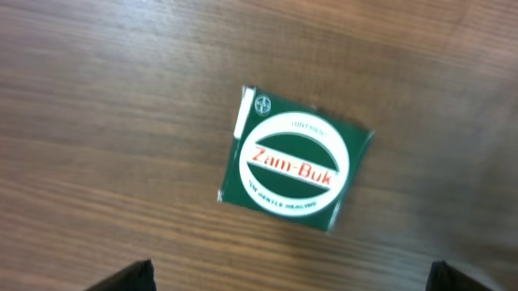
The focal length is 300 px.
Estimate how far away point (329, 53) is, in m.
0.163
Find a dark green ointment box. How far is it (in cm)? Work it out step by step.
Position in the image: (299, 148)
Endpoints: (232, 142), (352, 177)
Size in the image = √((352 − 232)² + (177 − 142)²) = 125 px
Real size ≈ 6.4 cm
Depth = focal length × real size / size in the image = 300 × 6.4 / 125 = 15.4 cm
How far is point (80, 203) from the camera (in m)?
0.186
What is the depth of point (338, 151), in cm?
15.3
